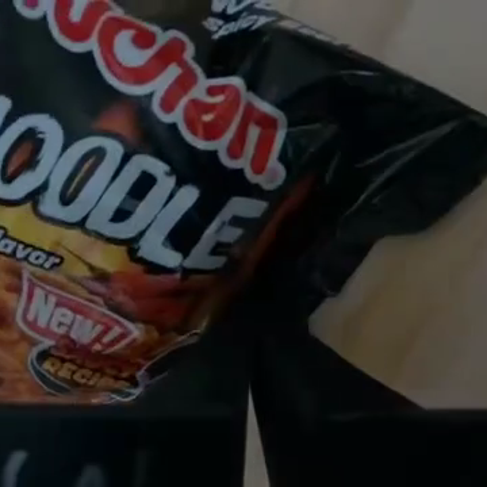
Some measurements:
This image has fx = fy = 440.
The dark Maruchan noodle packet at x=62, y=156 is on the left or the right of the end effector?
Answer: For the dark Maruchan noodle packet, it's left.
in the cam frame, jaws up or down toward the dark Maruchan noodle packet
Answer: Up, as the camera sees it.
From this vantage point, how far off is the dark Maruchan noodle packet?
Answer: Estimated at 7.5cm.
